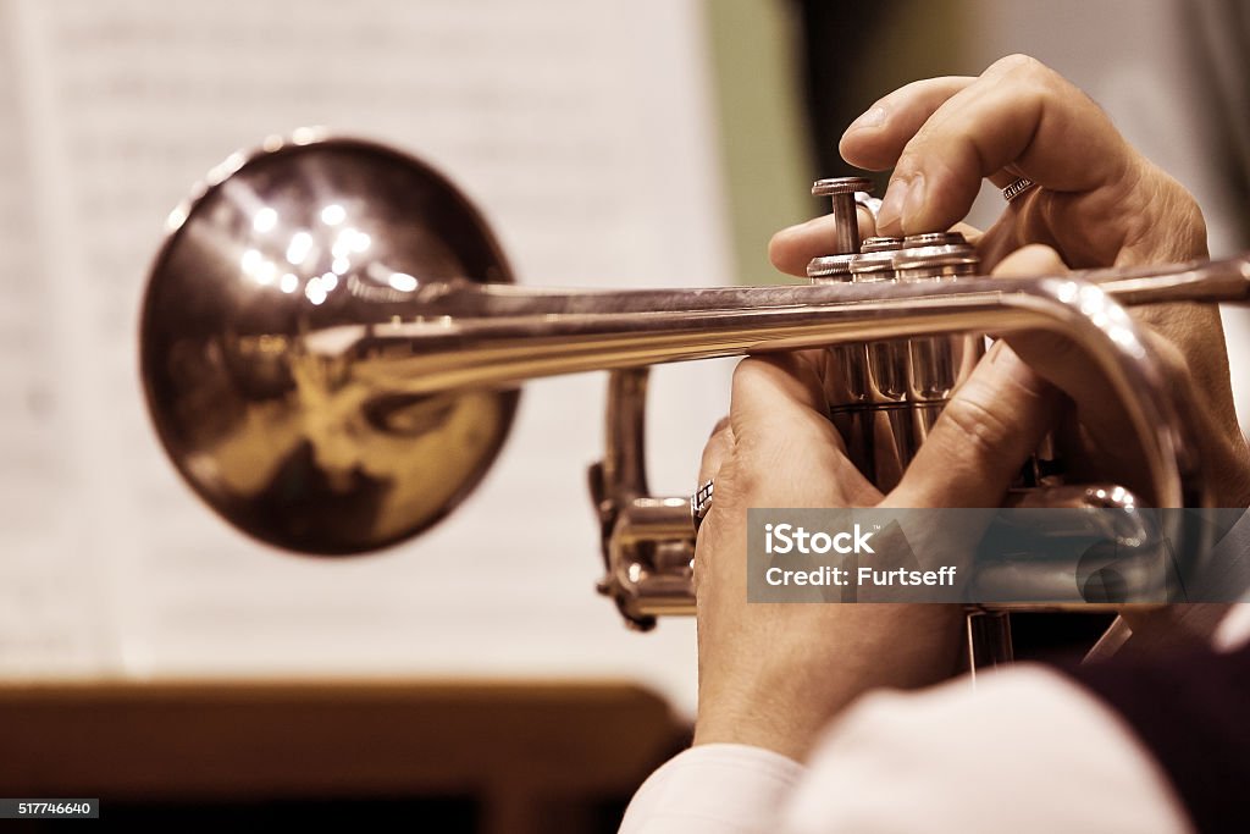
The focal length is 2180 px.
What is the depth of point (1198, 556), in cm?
44.0
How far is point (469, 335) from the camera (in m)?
0.59
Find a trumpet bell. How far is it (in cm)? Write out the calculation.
Location: (313, 346)
Edges: (305, 147), (331, 552)
Apparent size = √((331 − 305)² + (552 − 147)²) = 406 px
Real size ≈ 12.2 cm
Distance = focal length × real size / apparent size = 2180 × 12.2 / 406 = 65.5 cm
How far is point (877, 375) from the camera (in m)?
0.51
